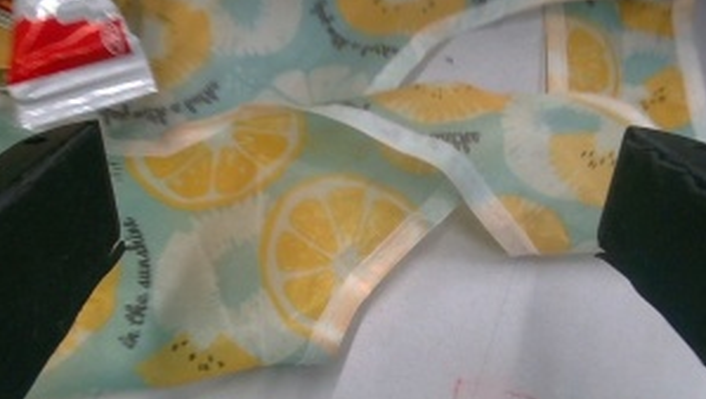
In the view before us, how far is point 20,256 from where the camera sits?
63 mm

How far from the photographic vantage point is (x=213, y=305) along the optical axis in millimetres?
133

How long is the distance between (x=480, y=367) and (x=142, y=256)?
0.10 metres

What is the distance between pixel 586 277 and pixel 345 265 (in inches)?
3.07

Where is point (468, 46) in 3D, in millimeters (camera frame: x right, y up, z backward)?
(42, 57, -191)

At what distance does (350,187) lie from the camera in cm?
15.6

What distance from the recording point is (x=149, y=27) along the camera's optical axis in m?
0.17

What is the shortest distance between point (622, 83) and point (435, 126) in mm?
93

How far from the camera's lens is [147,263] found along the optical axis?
0.14 metres

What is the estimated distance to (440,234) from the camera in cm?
16.1

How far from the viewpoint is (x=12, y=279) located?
0.06 metres

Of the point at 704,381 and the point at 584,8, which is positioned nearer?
the point at 704,381

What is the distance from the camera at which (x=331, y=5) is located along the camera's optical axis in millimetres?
185

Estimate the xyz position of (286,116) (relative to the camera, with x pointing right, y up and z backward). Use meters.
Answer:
(-0.021, 0.026, -0.161)

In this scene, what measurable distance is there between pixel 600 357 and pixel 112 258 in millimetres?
140

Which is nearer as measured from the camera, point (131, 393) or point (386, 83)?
point (131, 393)

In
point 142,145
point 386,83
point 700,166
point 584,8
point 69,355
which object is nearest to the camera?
point 700,166

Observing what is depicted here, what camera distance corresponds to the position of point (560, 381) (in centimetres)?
15.2

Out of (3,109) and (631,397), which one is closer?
(3,109)

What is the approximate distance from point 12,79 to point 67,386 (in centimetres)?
7.7

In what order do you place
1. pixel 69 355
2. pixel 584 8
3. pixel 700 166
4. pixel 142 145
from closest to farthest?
pixel 700 166
pixel 69 355
pixel 142 145
pixel 584 8

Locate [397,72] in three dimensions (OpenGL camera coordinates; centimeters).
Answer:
(1.5, 4.4, -17.7)
